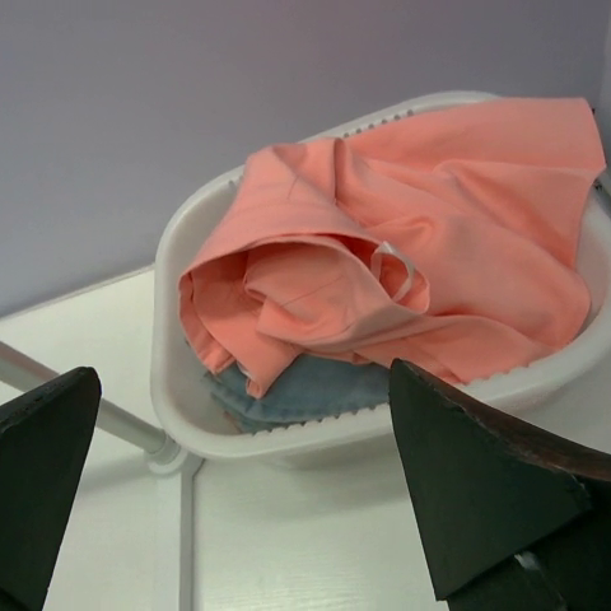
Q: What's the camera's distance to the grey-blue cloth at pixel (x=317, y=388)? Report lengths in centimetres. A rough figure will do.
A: 40
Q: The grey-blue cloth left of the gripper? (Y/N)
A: N
